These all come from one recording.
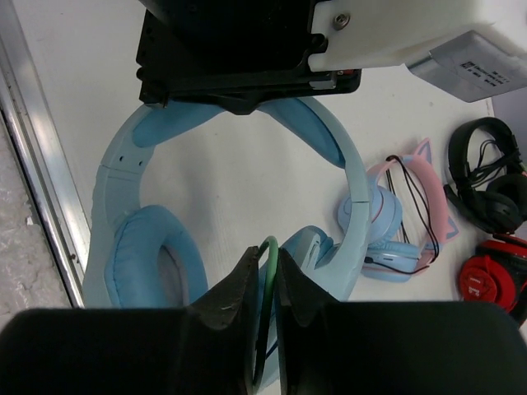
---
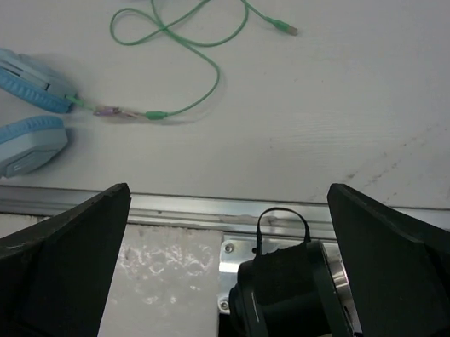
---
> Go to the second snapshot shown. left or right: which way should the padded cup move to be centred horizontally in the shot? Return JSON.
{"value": "right"}
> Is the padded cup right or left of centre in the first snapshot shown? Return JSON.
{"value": "left"}
